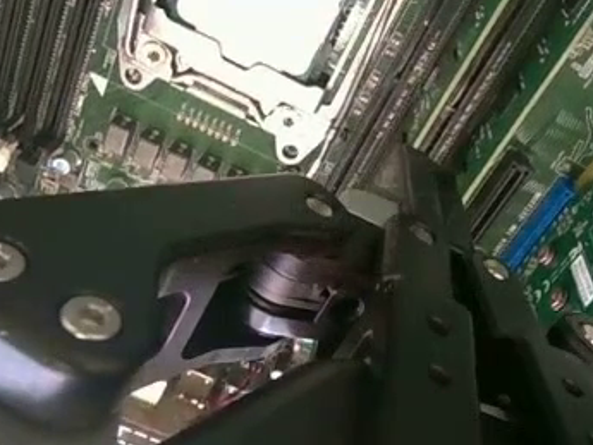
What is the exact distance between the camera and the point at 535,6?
189mm

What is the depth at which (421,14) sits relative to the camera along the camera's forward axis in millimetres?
199

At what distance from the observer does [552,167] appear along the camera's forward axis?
219 mm

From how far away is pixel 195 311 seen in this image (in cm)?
10.5

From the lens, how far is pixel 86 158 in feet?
0.811

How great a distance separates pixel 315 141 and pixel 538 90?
0.257ft

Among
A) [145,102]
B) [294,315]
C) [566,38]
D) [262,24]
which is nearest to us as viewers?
[294,315]

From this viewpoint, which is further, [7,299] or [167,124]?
[167,124]

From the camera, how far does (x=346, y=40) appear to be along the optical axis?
0.205 m

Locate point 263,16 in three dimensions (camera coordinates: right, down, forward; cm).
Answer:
(-0.9, -6.1, 20.2)

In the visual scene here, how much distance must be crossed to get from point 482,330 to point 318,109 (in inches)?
4.80

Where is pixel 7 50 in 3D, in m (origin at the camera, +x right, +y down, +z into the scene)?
(-0.092, -0.055, 0.228)

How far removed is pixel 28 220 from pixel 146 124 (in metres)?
0.154

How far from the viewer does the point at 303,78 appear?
0.697 feet

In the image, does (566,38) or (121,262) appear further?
(566,38)

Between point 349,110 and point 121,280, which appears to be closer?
point 121,280

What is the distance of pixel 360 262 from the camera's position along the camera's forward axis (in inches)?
4.79

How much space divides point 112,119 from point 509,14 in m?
0.131

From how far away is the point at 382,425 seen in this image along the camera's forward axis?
0.241 ft

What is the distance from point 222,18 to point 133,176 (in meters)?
0.071

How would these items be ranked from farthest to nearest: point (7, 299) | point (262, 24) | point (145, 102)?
point (145, 102), point (262, 24), point (7, 299)

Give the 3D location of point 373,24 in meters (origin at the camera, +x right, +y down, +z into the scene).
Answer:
(0.023, -0.059, 0.202)
